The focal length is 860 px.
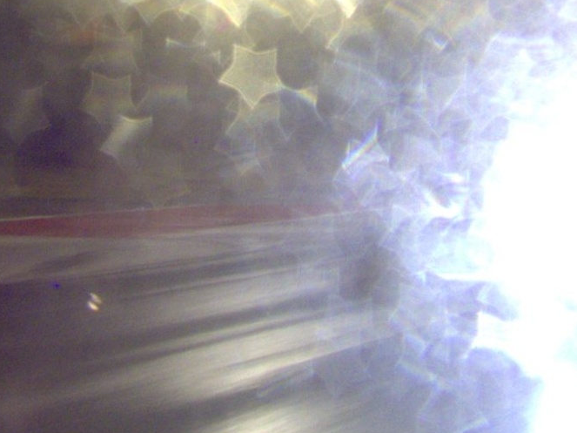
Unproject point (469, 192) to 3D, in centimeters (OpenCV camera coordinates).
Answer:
(403, -56, 2089)

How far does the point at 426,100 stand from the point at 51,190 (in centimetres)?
3591

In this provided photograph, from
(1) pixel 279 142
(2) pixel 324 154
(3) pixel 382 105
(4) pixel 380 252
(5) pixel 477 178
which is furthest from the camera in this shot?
(3) pixel 382 105

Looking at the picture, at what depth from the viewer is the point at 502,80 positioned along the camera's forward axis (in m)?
53.6

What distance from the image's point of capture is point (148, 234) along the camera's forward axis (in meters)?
12.1

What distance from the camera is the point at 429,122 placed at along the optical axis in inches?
1814

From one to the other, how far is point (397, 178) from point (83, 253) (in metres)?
14.7

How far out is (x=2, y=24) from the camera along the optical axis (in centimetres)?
2215

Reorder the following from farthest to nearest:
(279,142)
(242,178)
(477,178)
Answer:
(279,142) > (477,178) > (242,178)

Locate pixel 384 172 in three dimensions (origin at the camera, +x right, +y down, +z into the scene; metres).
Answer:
(2.55, -1.19, 24.57)

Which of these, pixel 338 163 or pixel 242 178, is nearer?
pixel 242 178

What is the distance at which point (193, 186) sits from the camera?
20.2m

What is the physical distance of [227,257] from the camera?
32.8 ft

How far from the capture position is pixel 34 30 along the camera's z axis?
72.9 ft

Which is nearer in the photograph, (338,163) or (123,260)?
(123,260)

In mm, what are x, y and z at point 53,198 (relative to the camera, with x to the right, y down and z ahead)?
(-4925, -337, 17820)

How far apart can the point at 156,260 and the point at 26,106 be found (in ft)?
52.5

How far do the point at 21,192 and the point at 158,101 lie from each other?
927cm

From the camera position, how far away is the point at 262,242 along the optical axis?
11.6 metres

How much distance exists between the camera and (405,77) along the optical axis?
52472 millimetres

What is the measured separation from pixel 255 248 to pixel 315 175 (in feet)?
40.9

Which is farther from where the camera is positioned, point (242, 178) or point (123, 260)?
point (242, 178)

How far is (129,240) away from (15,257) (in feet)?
6.53
